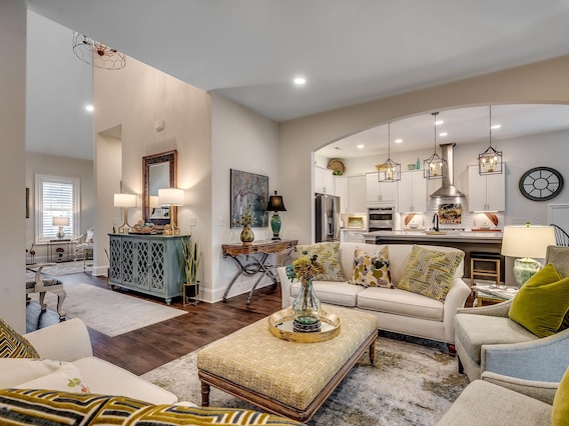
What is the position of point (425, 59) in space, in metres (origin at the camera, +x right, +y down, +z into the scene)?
(1.61, -1.75, 3.20)

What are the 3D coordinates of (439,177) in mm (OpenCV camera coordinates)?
(3831, -878, 6936)

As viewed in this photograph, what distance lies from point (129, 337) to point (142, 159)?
128 inches

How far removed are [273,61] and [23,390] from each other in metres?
3.52

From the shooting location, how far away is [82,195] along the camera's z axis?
346 inches

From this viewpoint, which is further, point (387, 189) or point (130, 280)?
point (387, 189)

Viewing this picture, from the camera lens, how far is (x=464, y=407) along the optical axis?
3.62 ft

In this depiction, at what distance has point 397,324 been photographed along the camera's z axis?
2690mm

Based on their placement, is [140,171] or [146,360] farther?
[140,171]

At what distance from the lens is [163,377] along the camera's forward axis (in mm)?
2154

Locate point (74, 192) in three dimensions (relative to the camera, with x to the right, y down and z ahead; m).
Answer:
(-6.26, -0.61, 8.65)

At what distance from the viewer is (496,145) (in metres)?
6.35

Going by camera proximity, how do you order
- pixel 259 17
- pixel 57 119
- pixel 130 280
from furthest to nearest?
1. pixel 57 119
2. pixel 130 280
3. pixel 259 17

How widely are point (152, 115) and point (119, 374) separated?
466 centimetres

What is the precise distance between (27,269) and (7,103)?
2206mm

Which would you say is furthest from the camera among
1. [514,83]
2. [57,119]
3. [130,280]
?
[57,119]

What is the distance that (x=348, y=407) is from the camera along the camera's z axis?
179cm

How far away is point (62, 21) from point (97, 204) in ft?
13.1

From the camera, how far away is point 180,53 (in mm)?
3201

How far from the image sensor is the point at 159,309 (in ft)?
12.5

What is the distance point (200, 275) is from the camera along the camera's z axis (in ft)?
14.1

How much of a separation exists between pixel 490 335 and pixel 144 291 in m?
4.25

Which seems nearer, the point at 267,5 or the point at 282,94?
the point at 267,5
